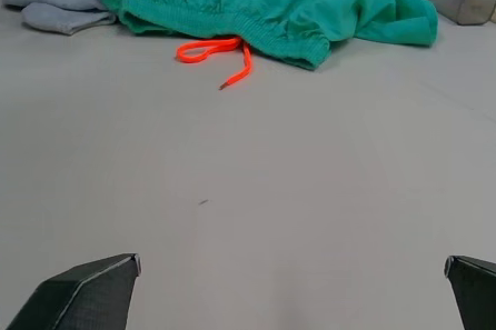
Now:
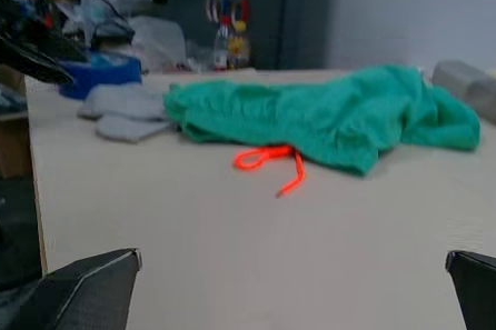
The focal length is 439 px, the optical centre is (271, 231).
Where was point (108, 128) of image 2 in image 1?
[36, 18]
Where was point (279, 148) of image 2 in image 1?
[226, 40]
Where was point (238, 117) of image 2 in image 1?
[181, 6]
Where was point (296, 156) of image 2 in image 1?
[244, 48]
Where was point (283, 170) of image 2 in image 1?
[229, 63]
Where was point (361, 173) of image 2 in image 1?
[312, 67]
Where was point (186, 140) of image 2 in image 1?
[124, 32]
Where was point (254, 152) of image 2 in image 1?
[198, 44]
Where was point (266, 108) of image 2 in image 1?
out of view
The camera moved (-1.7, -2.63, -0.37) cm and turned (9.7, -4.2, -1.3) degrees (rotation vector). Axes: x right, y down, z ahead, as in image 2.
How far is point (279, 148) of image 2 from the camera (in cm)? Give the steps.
Same point in image 1: (226, 40)
Lens distortion: small
With the camera's turn undone = (226, 40) rotated by (-9.7, 4.2, 1.3) degrees = (263, 123)
Shift in y = 123 - 148 = -25 px
Pixels from centre = 123 - 231 = -108 px
Depth = (focal length * move down - pixels from centre * move ahead) / shift = (439 * (-2.63) - (-108) * (-0.37)) / (-25) = (-1154.57 - 39.96) / (-25) = -1194.53 / (-25) = 47.8 cm
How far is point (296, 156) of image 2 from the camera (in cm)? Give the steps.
Same point in image 1: (244, 48)
Lens distortion: small
With the camera's turn undone = (244, 48) rotated by (-9.7, 4.2, 1.3) degrees = (280, 130)
Shift in y = 130 - 156 = -26 px
Pixels from centre = 130 - 231 = -101 px
Depth = (focal length * move down - pixels from centre * move ahead) / shift = (439 * (-2.63) - (-101) * (-0.37)) / (-26) = (-1154.57 - 37.37) / (-26) = -1191.94 / (-26) = 45.8 cm
